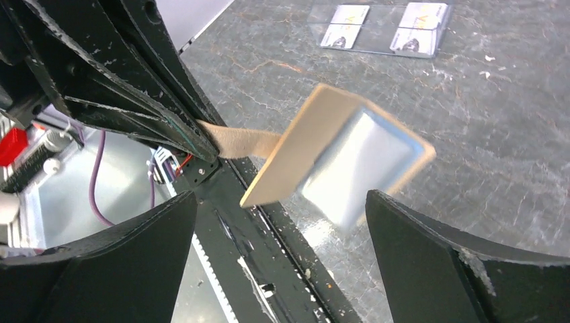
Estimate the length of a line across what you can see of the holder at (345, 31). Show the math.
True span ≈ 22.3 cm
Opposite edges: (310, 29), (445, 29)
Apparent span = 445 - 310 = 135 px
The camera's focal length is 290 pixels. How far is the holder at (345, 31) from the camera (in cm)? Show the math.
Distance = focal length × true span / apparent span = 290 × 22.3 / 135 = 47.9 cm
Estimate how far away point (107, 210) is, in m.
0.602
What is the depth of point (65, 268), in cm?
6.0
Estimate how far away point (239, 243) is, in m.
0.452
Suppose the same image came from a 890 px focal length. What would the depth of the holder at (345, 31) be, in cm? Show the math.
Distance = focal length × true span / apparent span = 890 × 22.3 / 135 = 147.0 cm
